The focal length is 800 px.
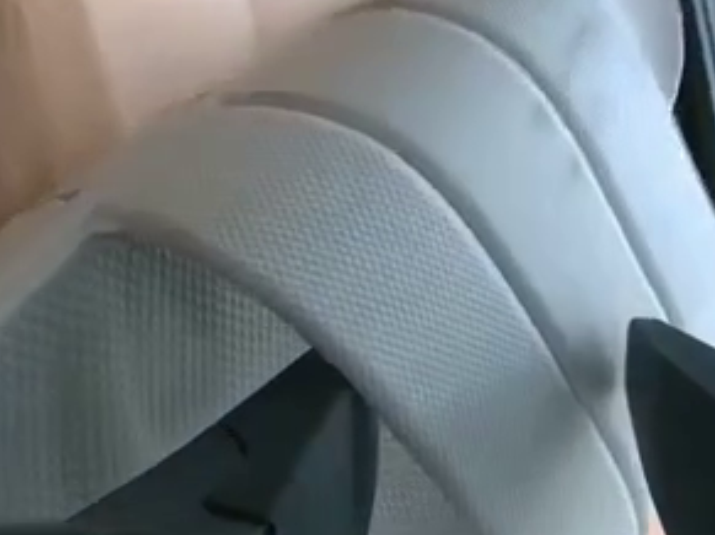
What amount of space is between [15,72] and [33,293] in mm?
42

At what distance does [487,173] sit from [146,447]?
0.183 ft

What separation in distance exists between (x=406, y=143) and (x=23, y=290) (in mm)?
47

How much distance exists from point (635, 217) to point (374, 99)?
0.046m

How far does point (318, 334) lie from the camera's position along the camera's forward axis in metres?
0.088

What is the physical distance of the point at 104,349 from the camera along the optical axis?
10.3cm

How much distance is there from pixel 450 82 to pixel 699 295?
0.188ft

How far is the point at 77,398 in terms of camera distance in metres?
0.102

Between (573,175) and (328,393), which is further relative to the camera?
(573,175)

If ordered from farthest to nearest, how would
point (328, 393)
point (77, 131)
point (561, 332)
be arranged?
point (77, 131) > point (561, 332) > point (328, 393)

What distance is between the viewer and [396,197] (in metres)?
0.094

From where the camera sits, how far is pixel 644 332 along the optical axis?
10.0cm

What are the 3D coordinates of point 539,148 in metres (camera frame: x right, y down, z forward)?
(0.025, -0.016, 0.107)

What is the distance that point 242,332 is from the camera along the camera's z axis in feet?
0.365

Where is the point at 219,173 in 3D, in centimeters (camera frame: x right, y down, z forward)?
(-1.5, -1.1, 9.4)

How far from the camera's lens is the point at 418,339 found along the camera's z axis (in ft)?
0.306

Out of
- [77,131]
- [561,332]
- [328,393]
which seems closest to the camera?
[328,393]

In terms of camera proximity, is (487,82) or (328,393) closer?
(328,393)

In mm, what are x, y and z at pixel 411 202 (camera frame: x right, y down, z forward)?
(7, -8, 95)

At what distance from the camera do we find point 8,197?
0.119 meters

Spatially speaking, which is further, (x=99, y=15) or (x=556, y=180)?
(x=99, y=15)

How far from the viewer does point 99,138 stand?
5.09 inches
